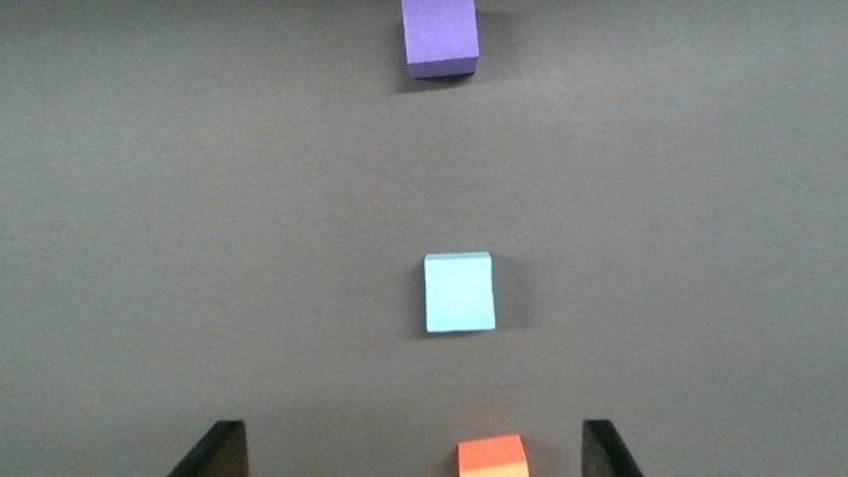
The scene depth at the blue block is 51 centimetres.
The real width of the blue block is roughly 6 centimetres.
